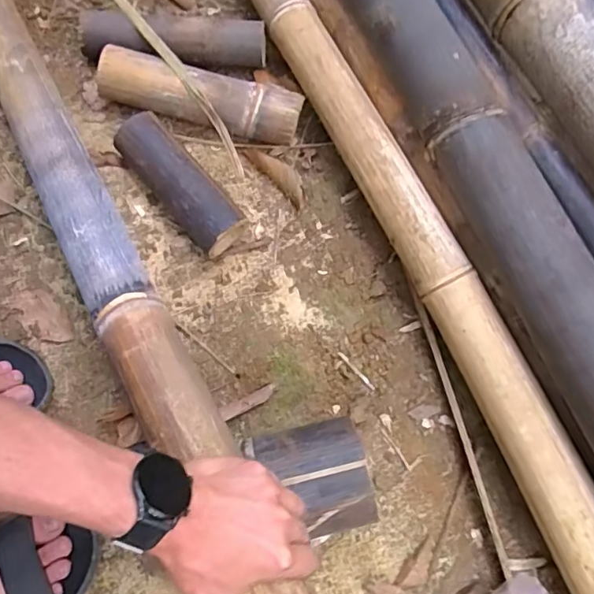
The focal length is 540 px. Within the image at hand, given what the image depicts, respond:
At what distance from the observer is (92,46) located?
656mm

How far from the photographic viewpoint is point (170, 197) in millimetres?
592

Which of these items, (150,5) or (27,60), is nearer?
(27,60)

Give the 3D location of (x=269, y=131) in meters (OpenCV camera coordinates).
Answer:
(-0.036, -0.201, 0.644)

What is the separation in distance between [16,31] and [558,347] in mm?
658

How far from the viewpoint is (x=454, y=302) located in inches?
22.25

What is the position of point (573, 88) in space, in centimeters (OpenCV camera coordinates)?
(28.5, -22.0, 60.2)

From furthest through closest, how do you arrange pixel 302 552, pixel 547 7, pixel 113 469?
pixel 547 7 > pixel 302 552 > pixel 113 469

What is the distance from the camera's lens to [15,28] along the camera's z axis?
1.887 ft

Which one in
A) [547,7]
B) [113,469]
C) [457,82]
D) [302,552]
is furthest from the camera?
[547,7]

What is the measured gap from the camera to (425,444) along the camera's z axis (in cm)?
59.4

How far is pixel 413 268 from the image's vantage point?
23.03 inches

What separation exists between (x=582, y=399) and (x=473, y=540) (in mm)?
182

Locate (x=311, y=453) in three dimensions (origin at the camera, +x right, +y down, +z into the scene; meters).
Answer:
(0.010, 0.135, 0.471)

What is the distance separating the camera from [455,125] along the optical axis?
551 millimetres

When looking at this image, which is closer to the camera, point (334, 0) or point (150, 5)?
point (334, 0)

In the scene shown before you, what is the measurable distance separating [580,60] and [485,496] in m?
0.457

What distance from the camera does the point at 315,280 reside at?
63.0 centimetres

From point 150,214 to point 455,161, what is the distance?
1.124 feet

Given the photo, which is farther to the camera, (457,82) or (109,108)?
(109,108)

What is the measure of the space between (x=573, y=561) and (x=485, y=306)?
237mm

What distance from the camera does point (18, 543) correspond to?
1.564 ft

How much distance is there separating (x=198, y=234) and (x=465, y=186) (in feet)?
0.912
